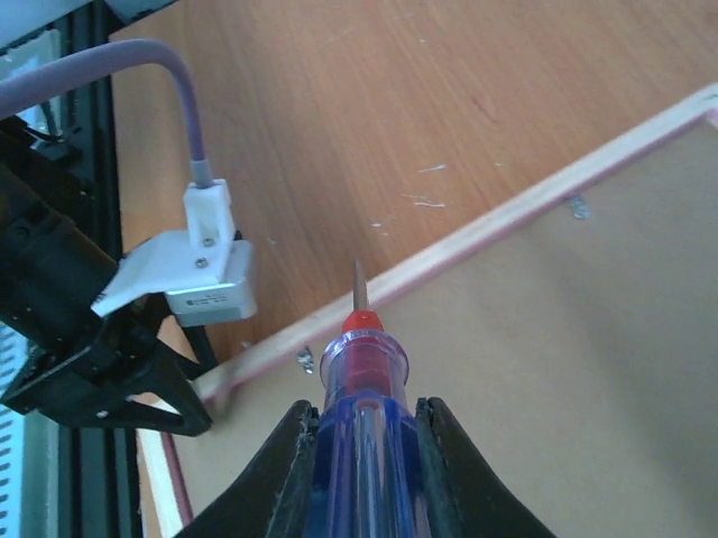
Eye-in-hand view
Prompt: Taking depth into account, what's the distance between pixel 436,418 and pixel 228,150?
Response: 363 millimeters

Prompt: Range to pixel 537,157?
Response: 306 millimeters

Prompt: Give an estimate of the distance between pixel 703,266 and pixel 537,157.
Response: 120 millimeters

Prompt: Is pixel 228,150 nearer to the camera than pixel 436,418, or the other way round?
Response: Pixel 436,418

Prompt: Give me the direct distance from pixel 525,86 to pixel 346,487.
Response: 340 millimeters

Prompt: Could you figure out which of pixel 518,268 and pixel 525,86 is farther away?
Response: Pixel 525,86

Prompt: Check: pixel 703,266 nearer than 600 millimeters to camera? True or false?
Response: True

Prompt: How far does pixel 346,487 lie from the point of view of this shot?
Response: 64 millimeters

